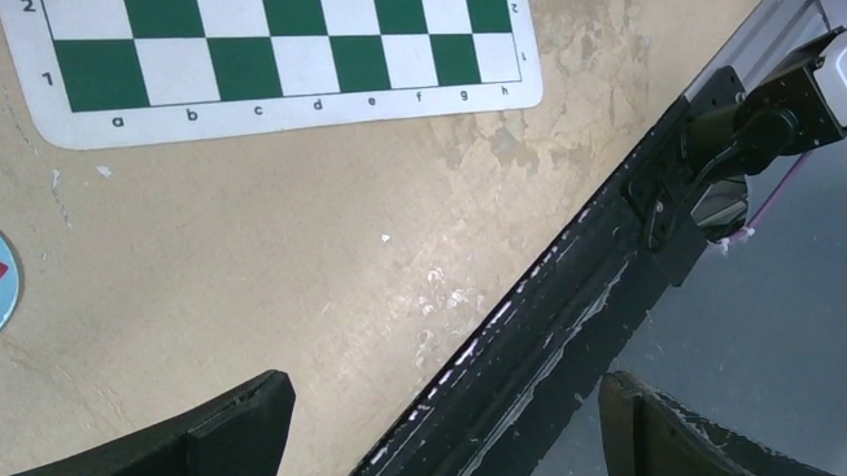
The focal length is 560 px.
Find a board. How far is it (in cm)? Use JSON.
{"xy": [165, 56], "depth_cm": 31.4}
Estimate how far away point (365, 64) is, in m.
0.374
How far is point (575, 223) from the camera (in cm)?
46.9
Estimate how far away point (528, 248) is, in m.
0.447
